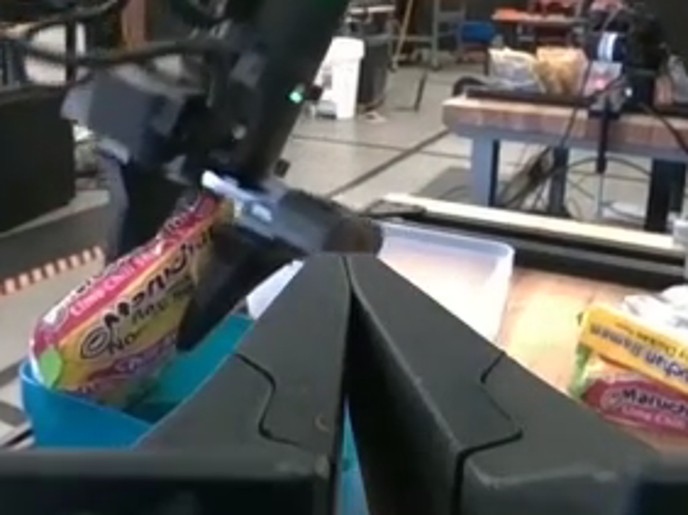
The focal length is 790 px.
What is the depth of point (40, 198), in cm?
379.2
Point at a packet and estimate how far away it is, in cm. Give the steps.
Location: (103, 342)
Edge pixels: (108, 263), (174, 351)
Size in pixels = √((174 − 108)² + (351 − 263)²) = 110 px
True size ≈ 5.4 cm
Distance = focal length × true size ÷ size in pixels = 790 × 5.4 ÷ 110 = 38.8 cm
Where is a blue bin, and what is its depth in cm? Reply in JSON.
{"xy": [69, 421], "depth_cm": 36.5}
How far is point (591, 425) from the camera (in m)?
0.062
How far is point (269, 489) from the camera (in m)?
0.035
